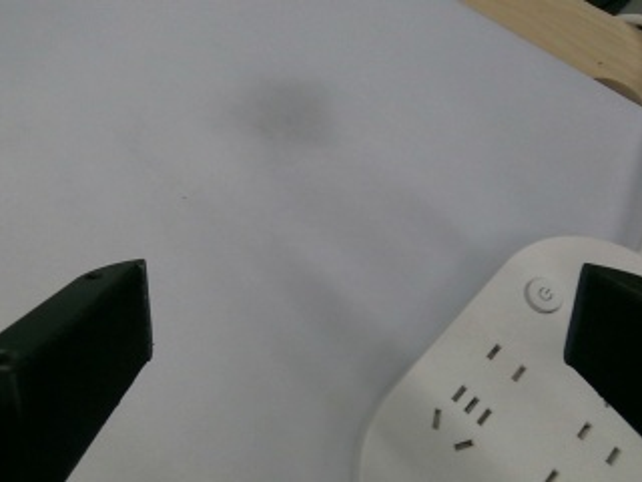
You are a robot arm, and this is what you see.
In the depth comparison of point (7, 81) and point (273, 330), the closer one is point (273, 330).
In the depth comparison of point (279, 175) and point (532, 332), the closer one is point (532, 332).
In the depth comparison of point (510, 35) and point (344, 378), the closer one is point (344, 378).
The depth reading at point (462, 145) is 11 inches.
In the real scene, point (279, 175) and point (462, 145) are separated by 4 inches, point to point.
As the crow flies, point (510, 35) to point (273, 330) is 10 inches.
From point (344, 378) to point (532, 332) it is 3 inches.
